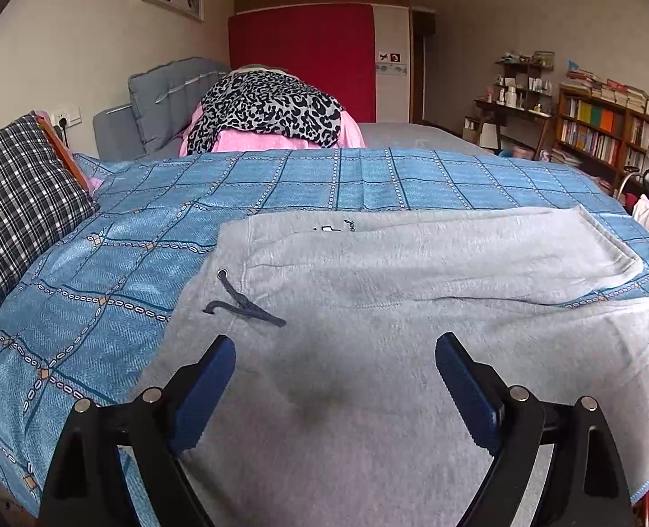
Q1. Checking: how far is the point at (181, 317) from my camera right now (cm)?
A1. 22.0 centimetres

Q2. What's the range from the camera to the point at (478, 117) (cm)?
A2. 295.9 centimetres

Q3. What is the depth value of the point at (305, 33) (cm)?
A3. 252.5 centimetres

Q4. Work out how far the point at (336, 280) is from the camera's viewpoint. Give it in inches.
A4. 11.3 inches

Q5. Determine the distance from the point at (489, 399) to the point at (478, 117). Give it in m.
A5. 4.063 metres

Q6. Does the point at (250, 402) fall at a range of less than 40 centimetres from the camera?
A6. yep

